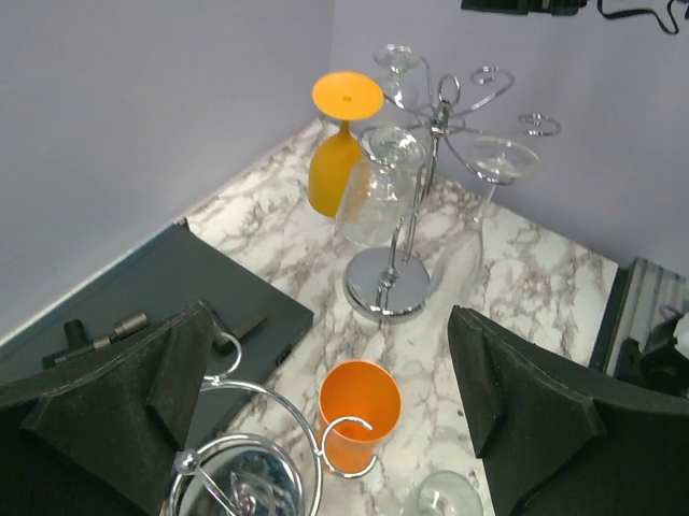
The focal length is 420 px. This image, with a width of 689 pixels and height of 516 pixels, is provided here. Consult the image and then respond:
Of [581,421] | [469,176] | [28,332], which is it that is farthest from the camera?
[469,176]

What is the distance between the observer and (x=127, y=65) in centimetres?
54.7

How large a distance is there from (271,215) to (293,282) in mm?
159

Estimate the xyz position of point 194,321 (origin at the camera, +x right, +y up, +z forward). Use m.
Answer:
(-0.049, -0.019, 0.134)

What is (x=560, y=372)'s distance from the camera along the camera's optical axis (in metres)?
0.086

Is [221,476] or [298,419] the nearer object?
[298,419]

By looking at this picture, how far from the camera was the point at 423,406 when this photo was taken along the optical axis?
59.2 cm

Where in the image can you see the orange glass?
[359,414]

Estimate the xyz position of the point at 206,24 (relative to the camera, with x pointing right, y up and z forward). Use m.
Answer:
(-0.209, 0.353, 0.616)

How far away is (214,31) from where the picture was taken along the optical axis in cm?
63.5

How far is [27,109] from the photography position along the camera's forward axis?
47.3cm

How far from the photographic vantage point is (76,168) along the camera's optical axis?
55.8 centimetres

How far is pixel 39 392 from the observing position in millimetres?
74

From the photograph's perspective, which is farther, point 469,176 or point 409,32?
point 469,176

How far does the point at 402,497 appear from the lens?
51.8 cm

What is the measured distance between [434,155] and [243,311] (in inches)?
13.27

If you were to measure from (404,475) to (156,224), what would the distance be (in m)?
0.564

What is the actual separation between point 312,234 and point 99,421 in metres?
0.692
